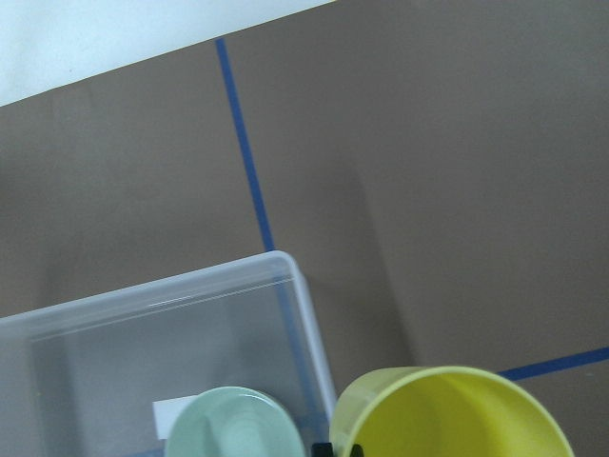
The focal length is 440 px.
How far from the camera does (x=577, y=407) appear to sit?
1.239 feet

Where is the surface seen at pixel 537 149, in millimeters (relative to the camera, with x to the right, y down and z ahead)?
(218, -77, 416)

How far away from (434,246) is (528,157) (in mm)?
122

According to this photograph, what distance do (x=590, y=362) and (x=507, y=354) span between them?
69 millimetres

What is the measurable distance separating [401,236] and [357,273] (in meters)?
0.055

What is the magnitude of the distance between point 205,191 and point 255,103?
107 millimetres

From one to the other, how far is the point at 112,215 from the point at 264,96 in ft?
0.664

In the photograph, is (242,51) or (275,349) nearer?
(275,349)

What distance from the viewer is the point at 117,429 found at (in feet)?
1.413

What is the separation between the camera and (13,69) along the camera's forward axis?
53.5 centimetres

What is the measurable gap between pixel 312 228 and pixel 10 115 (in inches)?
14.65

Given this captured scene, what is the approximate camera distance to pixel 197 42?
48.5cm

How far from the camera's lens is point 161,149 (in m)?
0.470

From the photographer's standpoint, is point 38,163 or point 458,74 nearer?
point 458,74

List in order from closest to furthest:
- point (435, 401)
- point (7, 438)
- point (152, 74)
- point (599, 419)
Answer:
point (435, 401)
point (599, 419)
point (7, 438)
point (152, 74)

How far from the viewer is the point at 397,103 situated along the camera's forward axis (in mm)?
442

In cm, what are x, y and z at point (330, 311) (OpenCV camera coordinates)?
(2.4, 7.6, 41.9)

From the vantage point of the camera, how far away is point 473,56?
43.8 centimetres

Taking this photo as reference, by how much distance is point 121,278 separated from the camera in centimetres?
45.4

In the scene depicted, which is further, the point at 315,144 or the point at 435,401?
the point at 315,144

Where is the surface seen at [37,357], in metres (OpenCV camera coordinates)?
(-0.274, 0.130, 0.453)

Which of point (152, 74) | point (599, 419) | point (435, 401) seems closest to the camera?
point (435, 401)

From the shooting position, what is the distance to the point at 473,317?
40.0 cm
